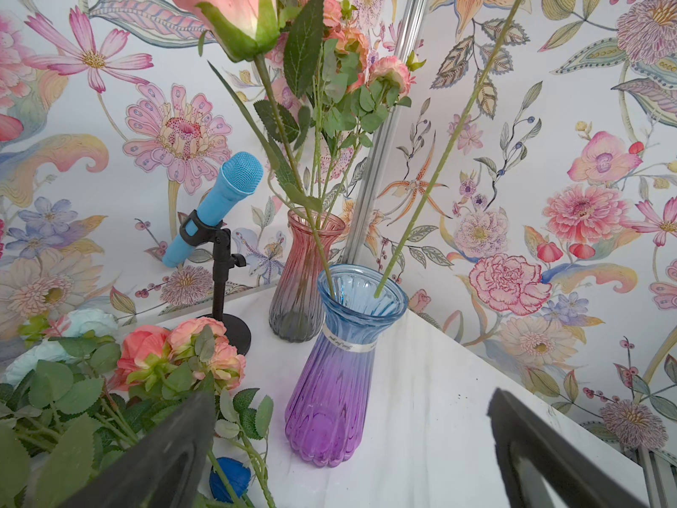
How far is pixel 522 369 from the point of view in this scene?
630mm

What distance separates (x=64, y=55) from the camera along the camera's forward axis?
1.077ft

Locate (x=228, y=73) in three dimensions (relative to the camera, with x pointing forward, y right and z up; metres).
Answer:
(0.451, -0.171, 0.265)

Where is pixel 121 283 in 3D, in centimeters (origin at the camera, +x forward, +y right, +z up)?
(47.1, -34.1, -4.3)

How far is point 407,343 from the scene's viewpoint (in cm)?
60.8

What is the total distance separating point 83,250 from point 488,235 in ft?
2.41

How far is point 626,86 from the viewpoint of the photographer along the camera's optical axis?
451 millimetres

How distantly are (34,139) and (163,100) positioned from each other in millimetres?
146

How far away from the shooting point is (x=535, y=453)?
0.236ft

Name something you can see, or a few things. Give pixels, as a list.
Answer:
- ribbed blue-to-purple glass vase [333, 387]
- ribbed pink-to-grey glass vase [301, 281]

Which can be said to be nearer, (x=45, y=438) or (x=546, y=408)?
(x=45, y=438)

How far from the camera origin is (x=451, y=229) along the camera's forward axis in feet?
2.27

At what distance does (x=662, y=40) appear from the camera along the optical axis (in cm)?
41.7

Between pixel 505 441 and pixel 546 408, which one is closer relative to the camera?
pixel 505 441

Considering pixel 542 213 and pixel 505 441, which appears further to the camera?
pixel 542 213

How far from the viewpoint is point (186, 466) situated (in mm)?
87

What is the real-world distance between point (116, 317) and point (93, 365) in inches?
5.88

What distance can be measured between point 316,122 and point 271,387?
1.300 ft
